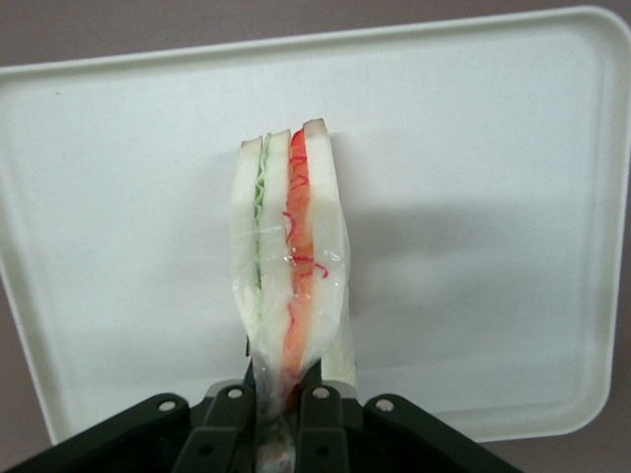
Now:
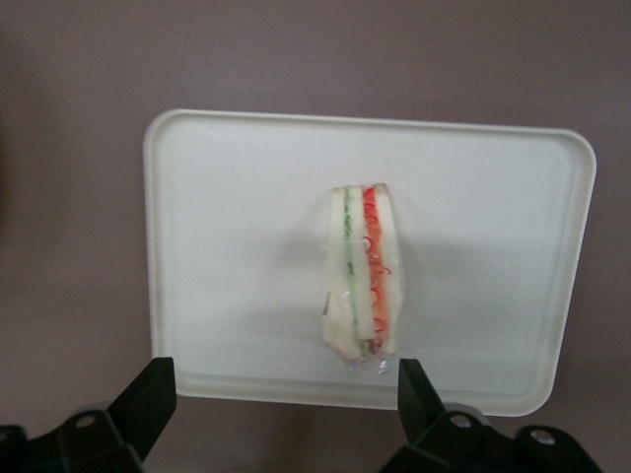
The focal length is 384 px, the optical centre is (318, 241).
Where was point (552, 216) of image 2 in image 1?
[578, 145]
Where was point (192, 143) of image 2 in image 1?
[37, 119]
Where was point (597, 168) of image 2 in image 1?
out of view
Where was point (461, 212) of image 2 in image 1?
[445, 160]
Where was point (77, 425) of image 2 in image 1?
on the gripper
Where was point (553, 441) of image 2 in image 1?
on the gripper
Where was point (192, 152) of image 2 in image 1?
[40, 132]
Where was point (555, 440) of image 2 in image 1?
on the gripper
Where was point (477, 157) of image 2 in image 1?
[456, 74]
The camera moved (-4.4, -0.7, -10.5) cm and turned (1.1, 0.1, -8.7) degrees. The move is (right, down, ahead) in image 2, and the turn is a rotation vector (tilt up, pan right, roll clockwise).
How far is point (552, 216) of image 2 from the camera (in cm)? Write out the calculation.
In image 1: (578, 145)
Lens distortion: small
With the camera's turn undone = (578, 145) rotated by (-1.1, -0.1, 8.7) degrees = (587, 193)
Disparity in x = 587 − 552 = 35 px
Pixels from centre = 587 − 318 = 269 px
Depth = (focal length × move right − pixels from centre × move ahead) ÷ disparity = (384 × (-4.4) − 269 × (-10.5)) ÷ 35 = (-1689.6 − (-2824.5)) ÷ 35 = 1134.9 ÷ 35 = 32.4 cm
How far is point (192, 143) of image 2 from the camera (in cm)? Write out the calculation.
In image 1: (37, 119)
Lens distortion: small
With the camera's turn undone = (37, 119) rotated by (-1.1, -0.1, 8.7) degrees = (59, 86)
Disparity in x = 59 − 192 = -133 px
Pixels from centre = 59 − 318 = -259 px
Depth = (focal length × move right − pixels from centre × move ahead) ÷ disparity = (384 × (-4.4) − (-259) × (-10.5)) ÷ (-133) = (-1689.6 − 2719.5) ÷ (-133) = -4409.1 ÷ (-133) = 33.2 cm
